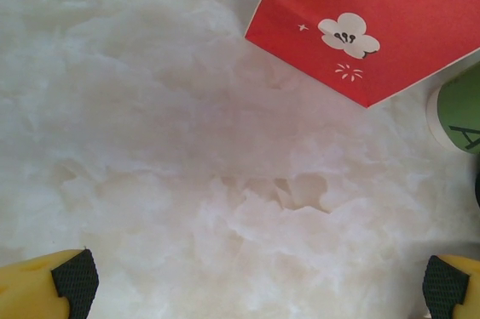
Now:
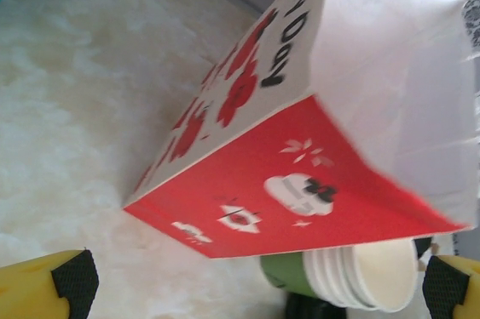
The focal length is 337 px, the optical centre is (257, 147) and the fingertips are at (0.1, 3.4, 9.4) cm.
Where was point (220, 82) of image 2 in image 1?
out of view
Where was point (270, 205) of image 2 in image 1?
out of view
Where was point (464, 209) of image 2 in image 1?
out of view
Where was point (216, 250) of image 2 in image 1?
[379, 85]
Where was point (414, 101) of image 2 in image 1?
out of view
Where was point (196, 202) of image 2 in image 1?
out of view
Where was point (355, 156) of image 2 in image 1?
out of view
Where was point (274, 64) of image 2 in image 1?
out of view
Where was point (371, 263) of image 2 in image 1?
out of view
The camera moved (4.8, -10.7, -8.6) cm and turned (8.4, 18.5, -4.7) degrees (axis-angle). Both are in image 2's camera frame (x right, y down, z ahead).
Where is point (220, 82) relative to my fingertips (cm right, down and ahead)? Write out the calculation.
In image 1: out of view, so can't triangulate
Depth by eye ≈ 24.4 cm
Right of the camera = (x - centre x) * depth / focal length = (220 - 257) * 24.4 / 337 = -2.7 cm
Down from the camera = (y - centre y) * depth / focal length = (82 - 147) * 24.4 / 337 = -4.7 cm
From the fingertips = (right, down, depth) - fingertips = (-2.7, -4.7, 24.4) - (0.1, 3.4, 9.4) = (-2.8, -8.1, 15.0) cm
Between the fingers? no
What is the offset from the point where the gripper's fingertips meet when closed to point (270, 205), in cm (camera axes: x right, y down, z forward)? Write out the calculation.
In image 1: out of view, so can't triangulate
Depth by eye ≈ 20.2 cm
Right of the camera = (x - centre x) * depth / focal length = (270 - 257) * 20.2 / 337 = 0.8 cm
Down from the camera = (y - centre y) * depth / focal length = (205 - 147) * 20.2 / 337 = 3.5 cm
From the fingertips = (right, down, depth) - fingertips = (0.8, 3.5, 20.2) - (0.1, 3.4, 9.4) = (0.7, 0.1, 10.8) cm
Between the fingers? no
